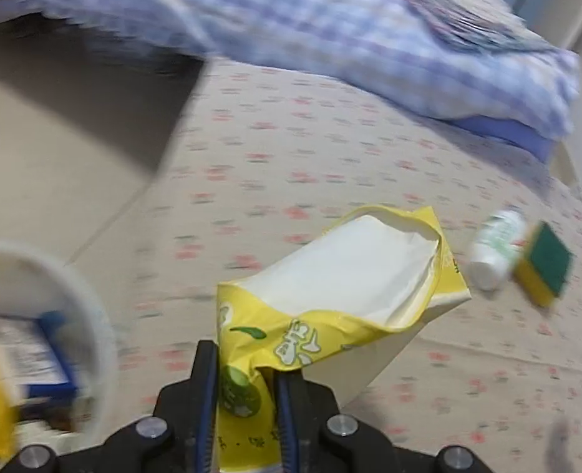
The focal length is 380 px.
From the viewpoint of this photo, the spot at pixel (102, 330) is 21.1 centimeters away.
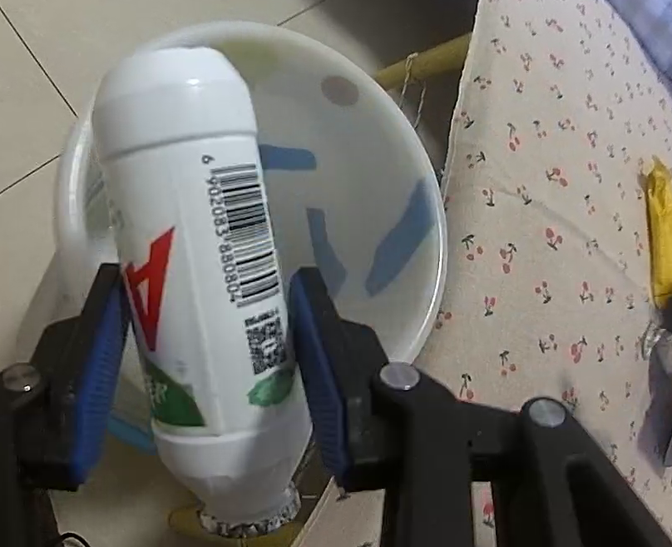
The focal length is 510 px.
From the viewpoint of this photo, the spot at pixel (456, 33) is 80.4 centimeters away.
